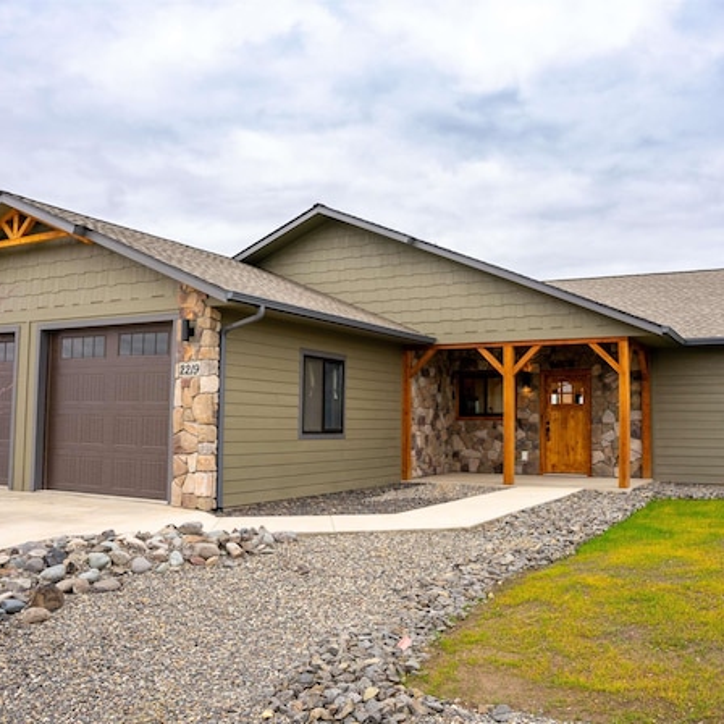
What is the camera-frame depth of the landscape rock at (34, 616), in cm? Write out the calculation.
Opposite edges: (17, 617), (51, 614)
True span across the line of sight ≈ 21.7 cm
Span in pixels = √((51 − 17)² + (617 − 614)²) = 34 px
Focal length ≈ 730 px
Depth = focal length × true span ÷ span in pixels = 730 × 21.7 ÷ 34 = 465.9 cm
